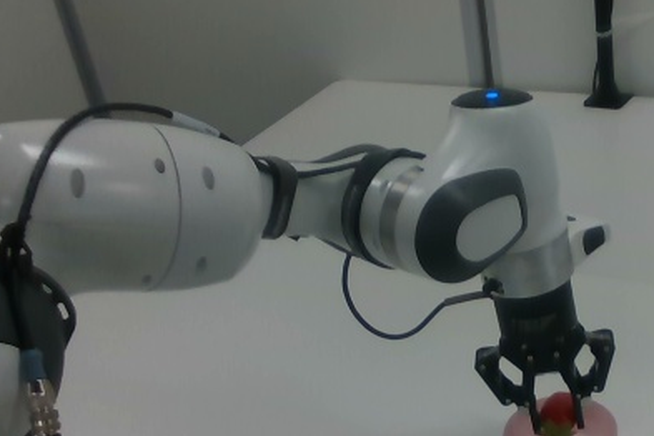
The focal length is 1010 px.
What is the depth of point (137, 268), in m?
0.621
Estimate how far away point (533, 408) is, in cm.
100.1
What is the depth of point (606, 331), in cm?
97.3
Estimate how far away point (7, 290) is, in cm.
53.8
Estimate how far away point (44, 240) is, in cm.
57.6
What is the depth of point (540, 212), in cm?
86.4
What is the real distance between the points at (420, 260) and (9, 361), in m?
0.346
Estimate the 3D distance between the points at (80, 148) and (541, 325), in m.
0.455
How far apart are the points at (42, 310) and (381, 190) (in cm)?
32.9
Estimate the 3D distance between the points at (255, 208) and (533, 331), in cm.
33.9
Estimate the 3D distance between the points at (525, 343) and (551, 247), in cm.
10.2
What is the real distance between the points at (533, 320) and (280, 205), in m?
0.253
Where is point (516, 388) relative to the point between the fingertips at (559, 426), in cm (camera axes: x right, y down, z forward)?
-4.5, -4.0, -1.8
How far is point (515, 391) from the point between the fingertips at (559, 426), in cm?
6.4
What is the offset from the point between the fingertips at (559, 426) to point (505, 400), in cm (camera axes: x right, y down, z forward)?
-5.7, -3.0, -2.9
